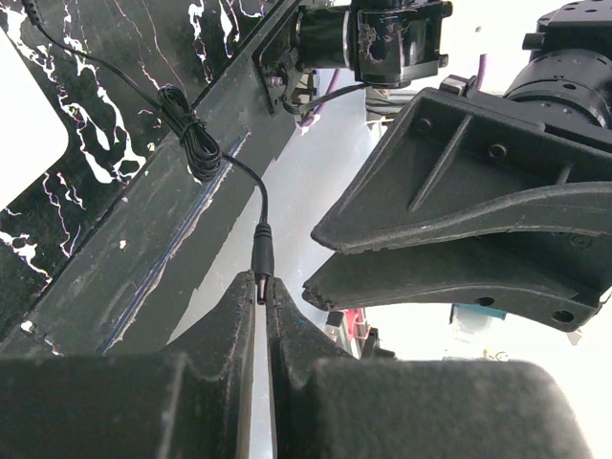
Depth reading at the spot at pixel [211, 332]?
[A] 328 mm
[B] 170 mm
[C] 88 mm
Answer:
C
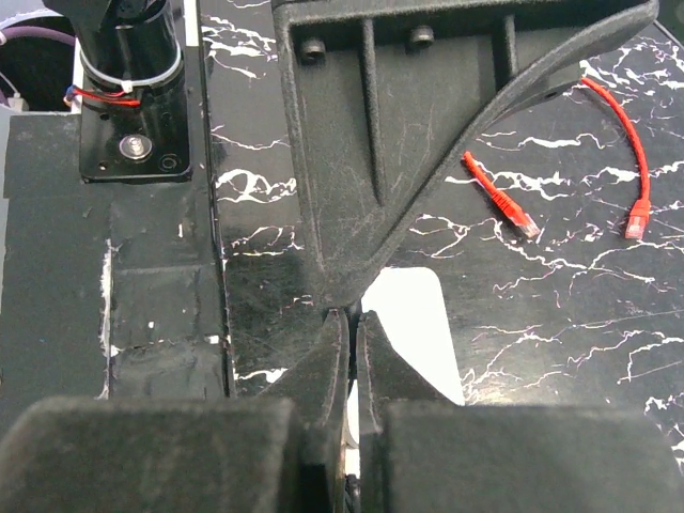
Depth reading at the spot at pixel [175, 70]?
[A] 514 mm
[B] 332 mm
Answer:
B
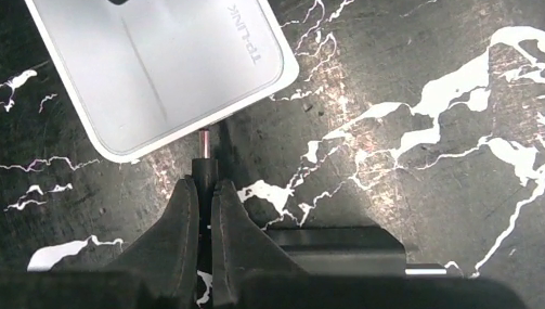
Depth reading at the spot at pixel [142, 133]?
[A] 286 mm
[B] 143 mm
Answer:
B
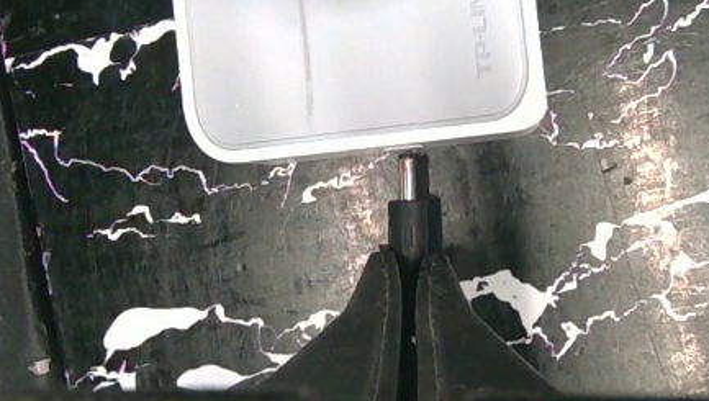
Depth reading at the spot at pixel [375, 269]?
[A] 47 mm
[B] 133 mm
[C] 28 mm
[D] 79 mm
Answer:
B
